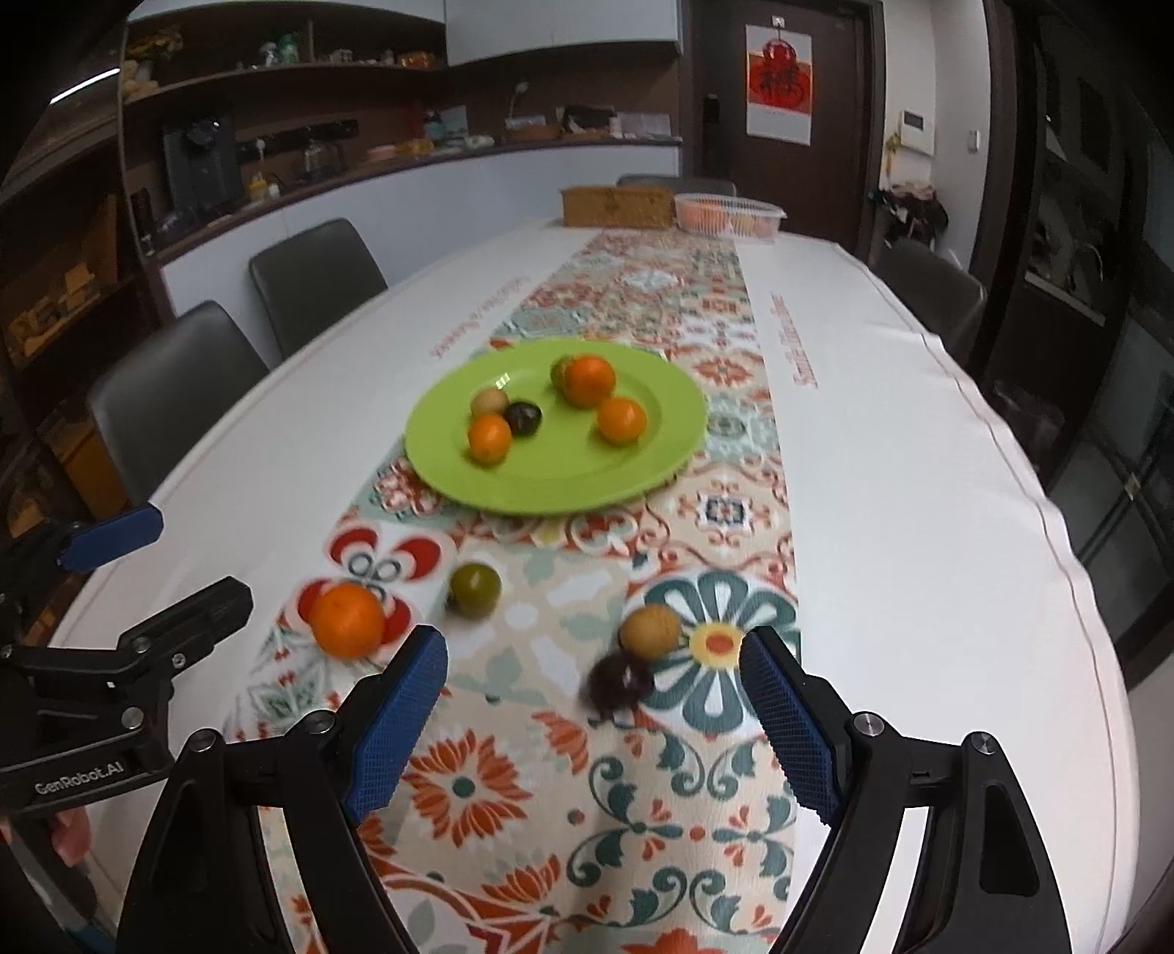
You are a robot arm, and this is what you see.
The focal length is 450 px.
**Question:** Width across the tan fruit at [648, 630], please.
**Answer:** 27mm

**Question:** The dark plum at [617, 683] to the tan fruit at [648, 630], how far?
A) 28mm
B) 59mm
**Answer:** A

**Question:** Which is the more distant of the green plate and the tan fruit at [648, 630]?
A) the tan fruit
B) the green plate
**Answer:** B

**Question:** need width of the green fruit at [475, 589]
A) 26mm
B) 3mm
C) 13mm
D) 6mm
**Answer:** A

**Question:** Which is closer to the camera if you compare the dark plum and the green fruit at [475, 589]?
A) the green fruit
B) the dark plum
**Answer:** B

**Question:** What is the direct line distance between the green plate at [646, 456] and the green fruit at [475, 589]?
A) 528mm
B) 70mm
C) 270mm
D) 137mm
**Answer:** D

